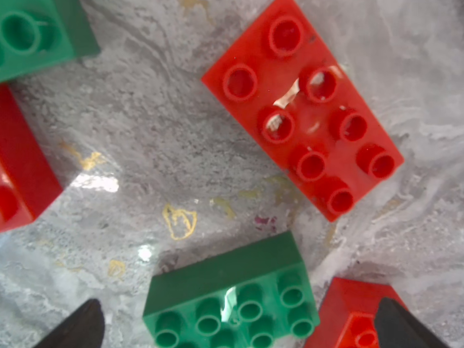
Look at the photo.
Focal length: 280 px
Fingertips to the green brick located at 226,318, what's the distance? 1.8 cm
